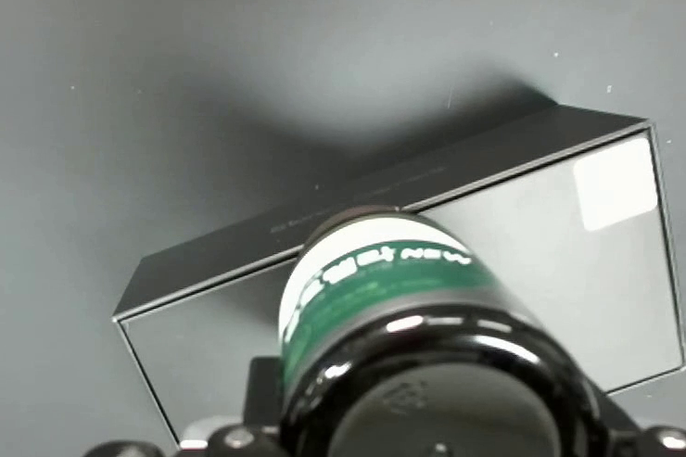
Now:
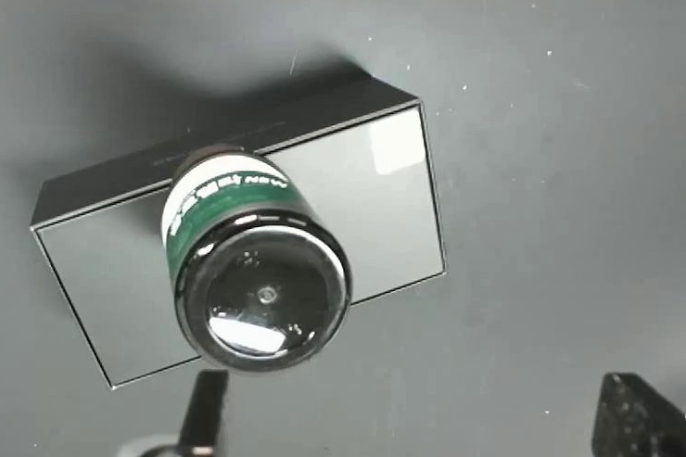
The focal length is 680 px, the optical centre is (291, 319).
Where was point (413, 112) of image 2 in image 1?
[640, 140]
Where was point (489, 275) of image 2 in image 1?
out of view
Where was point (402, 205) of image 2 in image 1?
[622, 273]
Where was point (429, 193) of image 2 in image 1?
[663, 255]
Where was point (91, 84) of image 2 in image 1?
[196, 137]
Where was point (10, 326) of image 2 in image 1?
[104, 432]
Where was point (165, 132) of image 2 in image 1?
[287, 190]
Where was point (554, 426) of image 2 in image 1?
out of view
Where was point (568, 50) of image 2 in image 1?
out of view
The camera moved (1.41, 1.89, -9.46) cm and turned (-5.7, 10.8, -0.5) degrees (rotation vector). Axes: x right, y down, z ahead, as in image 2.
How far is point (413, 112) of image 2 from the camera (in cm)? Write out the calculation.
In image 1: (640, 140)
Lens distortion: small
With the camera's turn undone = (640, 140) rotated by (5.7, -10.8, 0.5) degrees = (500, 84)
Parallax in x = 500 - 413 = 87 px
Pixels from centre = 500 - 291 = 209 px
Depth = (focal length * move right - pixels from centre * move ahead) / parallax = (680 * 1.41 - 209 * (-9.46)) / 87 = (958.8 - (-1977.14)) / 87 = 2935.94 / 87 = 33.7 cm
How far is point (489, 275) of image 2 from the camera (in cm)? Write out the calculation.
In image 1: out of view, so can't triangulate
Estimated depth: about 48.8 cm
